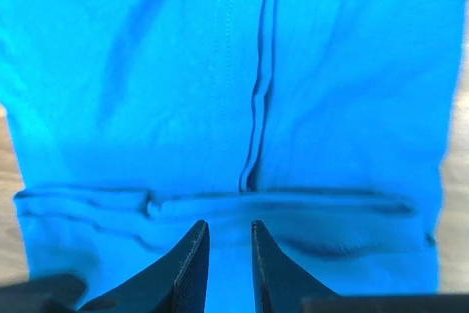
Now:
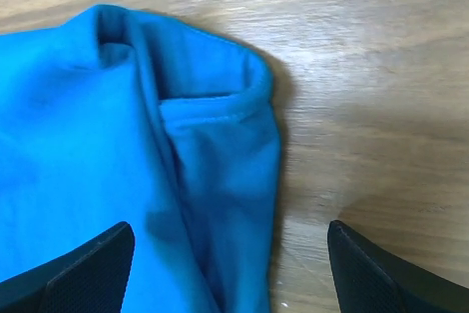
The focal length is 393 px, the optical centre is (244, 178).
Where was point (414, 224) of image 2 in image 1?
out of view
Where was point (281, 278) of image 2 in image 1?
out of view
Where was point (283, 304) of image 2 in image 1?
out of view
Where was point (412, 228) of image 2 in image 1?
out of view
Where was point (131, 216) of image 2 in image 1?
hidden
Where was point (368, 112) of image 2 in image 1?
out of view
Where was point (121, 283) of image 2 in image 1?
on the gripper
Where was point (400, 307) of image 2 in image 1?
on the gripper
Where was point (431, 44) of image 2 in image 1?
out of view
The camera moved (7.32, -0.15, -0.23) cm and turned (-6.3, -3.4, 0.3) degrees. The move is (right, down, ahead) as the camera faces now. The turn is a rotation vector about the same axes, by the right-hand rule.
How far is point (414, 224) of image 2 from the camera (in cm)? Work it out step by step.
Match in image 1: out of view, so can't triangulate
Depth ≈ 13.6 cm
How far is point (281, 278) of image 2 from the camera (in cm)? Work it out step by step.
Match in image 1: out of view, so can't triangulate
Depth ≈ 16.9 cm
